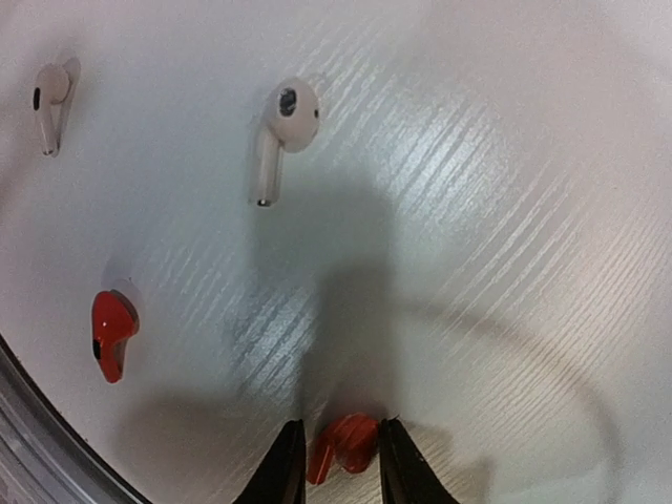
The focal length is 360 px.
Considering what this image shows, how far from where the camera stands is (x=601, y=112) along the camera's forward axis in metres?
0.08

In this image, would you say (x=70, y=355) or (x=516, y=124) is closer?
(x=516, y=124)

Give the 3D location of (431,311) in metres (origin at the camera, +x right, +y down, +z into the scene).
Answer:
(0.024, 0.015, 0.089)

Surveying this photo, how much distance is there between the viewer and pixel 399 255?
0.289ft

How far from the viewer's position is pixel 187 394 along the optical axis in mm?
101

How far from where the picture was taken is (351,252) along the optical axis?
0.09m

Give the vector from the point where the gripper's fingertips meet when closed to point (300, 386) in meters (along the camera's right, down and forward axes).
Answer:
(-0.012, -0.015, 0.002)

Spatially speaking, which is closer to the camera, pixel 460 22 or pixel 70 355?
pixel 460 22

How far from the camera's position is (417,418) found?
0.09 meters

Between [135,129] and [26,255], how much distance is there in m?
0.07

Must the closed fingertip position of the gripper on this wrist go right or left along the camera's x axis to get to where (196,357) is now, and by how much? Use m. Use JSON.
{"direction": "left", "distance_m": 0.043}

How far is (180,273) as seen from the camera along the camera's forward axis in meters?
0.10

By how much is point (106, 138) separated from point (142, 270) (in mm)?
45

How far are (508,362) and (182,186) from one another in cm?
10.3

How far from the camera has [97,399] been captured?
0.11m

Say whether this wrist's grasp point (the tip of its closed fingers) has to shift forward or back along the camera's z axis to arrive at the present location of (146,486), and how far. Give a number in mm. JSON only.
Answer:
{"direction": "forward", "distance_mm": 18}

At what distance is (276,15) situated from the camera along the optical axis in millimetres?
84

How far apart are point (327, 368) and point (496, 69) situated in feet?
0.30

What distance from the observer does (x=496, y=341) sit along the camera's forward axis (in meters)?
0.09

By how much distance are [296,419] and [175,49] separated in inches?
4.57

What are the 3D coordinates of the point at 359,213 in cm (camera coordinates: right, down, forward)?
(0.5, -0.9, 8.8)

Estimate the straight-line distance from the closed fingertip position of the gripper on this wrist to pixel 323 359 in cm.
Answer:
2.4

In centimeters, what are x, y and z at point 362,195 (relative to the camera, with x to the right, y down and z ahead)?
(0.6, -1.4, 8.8)

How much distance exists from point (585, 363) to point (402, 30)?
0.11 m
